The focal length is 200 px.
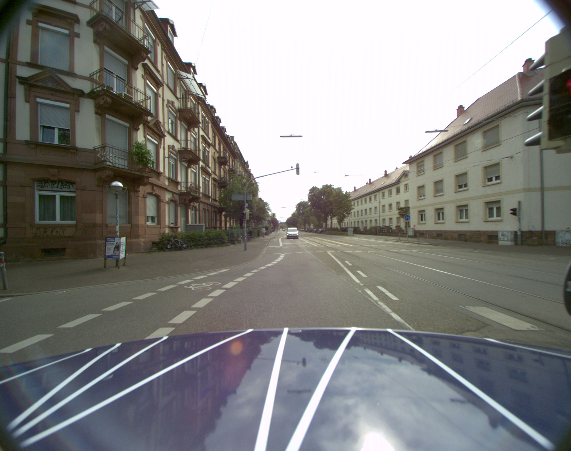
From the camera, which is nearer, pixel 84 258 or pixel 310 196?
pixel 84 258

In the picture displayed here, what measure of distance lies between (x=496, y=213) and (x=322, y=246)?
47.2ft

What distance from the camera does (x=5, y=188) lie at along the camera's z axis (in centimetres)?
869

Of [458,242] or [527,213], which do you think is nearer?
[527,213]

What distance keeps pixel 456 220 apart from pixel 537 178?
6.34 metres

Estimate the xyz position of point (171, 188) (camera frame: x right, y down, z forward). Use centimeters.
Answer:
(-912, -310, 1597)

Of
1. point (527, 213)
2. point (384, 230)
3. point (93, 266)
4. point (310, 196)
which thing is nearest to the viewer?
point (93, 266)

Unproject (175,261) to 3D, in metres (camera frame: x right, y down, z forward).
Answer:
(-5.82, 1.75, 10.47)

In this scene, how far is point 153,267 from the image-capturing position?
357 inches

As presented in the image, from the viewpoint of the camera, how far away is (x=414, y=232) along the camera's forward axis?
25.8 meters

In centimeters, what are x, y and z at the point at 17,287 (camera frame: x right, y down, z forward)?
(-802, 177, 598)

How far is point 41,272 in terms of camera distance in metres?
7.70

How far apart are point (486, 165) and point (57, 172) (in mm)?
28670

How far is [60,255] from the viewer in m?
9.49

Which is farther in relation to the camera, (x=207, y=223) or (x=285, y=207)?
(x=285, y=207)

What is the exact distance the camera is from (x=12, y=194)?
347 inches

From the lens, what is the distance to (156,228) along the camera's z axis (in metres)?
13.6

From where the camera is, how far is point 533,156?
2.01 meters

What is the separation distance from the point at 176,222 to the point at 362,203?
49.8 meters

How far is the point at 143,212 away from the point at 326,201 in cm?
4143

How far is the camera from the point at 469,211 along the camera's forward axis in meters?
18.4

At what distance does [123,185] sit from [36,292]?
7.28 meters

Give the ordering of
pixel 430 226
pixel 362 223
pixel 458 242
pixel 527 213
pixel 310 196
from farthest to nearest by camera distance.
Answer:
pixel 362 223 > pixel 310 196 > pixel 430 226 > pixel 458 242 > pixel 527 213
